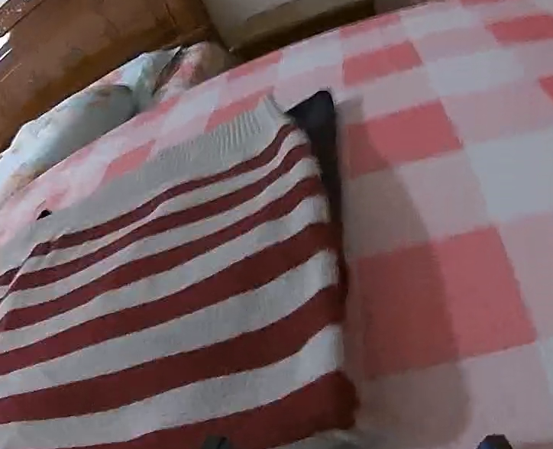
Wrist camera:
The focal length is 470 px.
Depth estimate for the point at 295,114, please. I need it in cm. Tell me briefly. The depth is 28.9 cm.
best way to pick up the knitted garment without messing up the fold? support it from underneath, keep it level
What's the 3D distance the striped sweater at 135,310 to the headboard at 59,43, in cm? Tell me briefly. Around 186.5 cm.
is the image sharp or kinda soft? It's a bit soft and blurry, with little fine detail in the background.
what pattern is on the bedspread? pink and white checks
